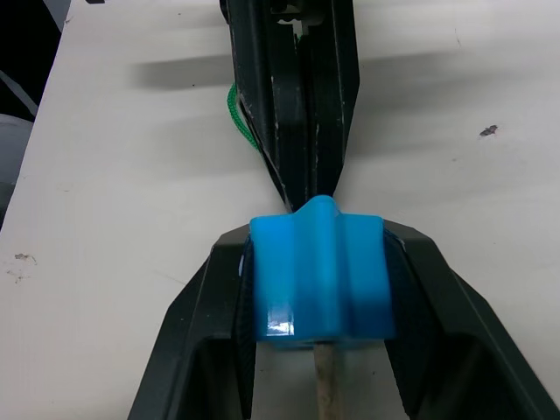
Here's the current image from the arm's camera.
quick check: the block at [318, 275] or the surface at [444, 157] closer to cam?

The block at [318, 275] sits closer.

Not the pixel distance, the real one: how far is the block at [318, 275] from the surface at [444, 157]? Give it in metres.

Around 0.07 metres, point to point.

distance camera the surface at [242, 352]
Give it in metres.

It's roughly 0.06 metres from the lens.

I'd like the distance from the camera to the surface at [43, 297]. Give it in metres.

The camera is 0.10 metres from the surface at [43, 297].

